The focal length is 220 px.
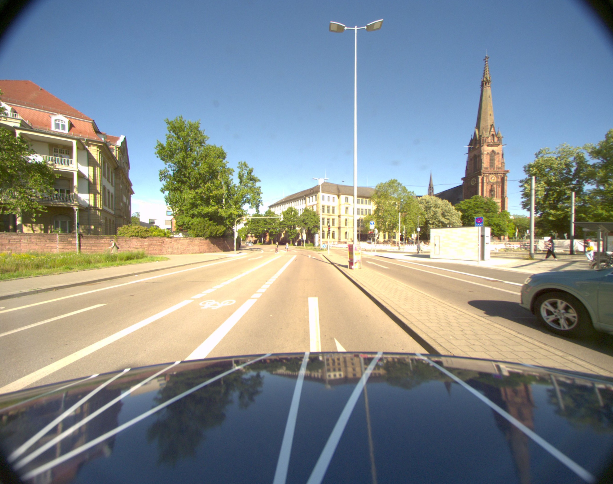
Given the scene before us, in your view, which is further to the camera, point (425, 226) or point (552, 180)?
point (425, 226)

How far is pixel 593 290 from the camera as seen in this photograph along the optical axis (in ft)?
10.2

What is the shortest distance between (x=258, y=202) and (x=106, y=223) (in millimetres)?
23445

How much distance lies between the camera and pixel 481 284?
28.4 feet

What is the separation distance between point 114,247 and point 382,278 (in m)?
24.7

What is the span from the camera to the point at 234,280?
989 cm

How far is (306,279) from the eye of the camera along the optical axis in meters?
9.72

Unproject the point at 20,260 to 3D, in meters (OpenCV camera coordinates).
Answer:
(-15.19, 0.84, 11.37)

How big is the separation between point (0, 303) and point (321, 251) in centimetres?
3036

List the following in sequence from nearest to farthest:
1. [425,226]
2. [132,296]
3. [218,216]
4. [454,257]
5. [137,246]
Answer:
[132,296], [454,257], [137,246], [218,216], [425,226]

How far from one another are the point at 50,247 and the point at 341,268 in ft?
84.0

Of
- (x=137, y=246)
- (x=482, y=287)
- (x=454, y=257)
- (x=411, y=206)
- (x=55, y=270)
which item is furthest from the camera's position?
(x=411, y=206)

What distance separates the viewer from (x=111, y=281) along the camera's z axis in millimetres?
10183

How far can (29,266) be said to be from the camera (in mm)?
10978

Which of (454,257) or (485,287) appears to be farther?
(454,257)

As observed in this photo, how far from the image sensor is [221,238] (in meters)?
34.7

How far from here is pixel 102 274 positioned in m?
11.6

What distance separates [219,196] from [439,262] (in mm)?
29050

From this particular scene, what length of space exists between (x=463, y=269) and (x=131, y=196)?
77.2 metres

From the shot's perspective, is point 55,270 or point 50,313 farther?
point 55,270

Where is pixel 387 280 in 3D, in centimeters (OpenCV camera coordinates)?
(306, 140, 830)

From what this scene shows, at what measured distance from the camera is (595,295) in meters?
3.03

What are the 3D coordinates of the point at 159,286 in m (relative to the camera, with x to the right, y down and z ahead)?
(-6.10, 1.75, 8.89)
